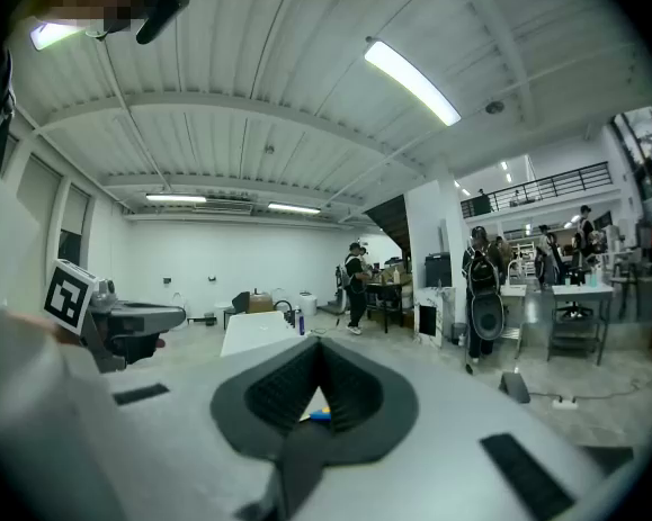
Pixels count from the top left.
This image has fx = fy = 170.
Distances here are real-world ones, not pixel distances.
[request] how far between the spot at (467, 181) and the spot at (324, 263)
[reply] 20.3 feet.
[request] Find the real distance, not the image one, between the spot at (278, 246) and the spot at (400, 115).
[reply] 12.6 feet.
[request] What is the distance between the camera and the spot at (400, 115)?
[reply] 4.9 feet.
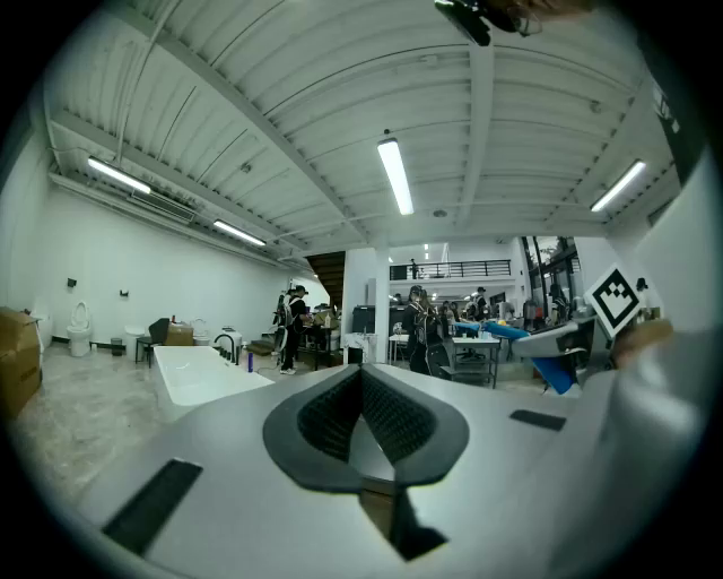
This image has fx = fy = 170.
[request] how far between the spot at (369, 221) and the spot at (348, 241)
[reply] 2.6 feet.
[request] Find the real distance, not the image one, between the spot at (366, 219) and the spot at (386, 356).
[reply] 8.4 feet.
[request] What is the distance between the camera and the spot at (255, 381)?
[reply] 3.6 feet.
